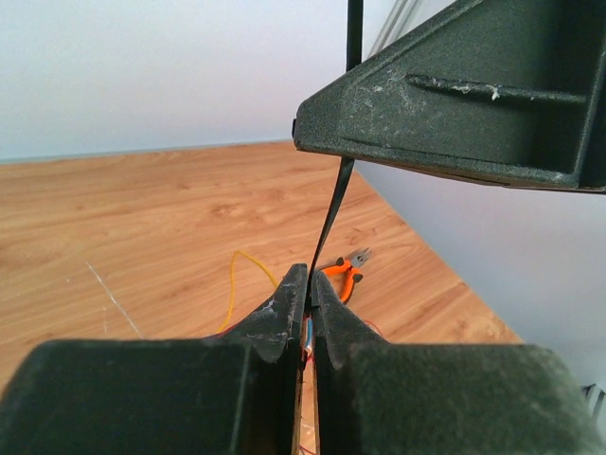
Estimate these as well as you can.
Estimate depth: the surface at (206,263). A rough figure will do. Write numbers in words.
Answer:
forty-nine centimetres
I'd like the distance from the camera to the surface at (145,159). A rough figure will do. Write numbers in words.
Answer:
fifty-eight centimetres
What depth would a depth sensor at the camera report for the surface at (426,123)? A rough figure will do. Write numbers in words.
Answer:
eleven centimetres
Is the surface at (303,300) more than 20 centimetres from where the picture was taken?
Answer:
no
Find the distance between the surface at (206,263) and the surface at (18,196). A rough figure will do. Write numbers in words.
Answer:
twenty-four centimetres
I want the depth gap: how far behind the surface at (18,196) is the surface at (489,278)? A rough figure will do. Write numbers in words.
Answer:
twenty-nine centimetres
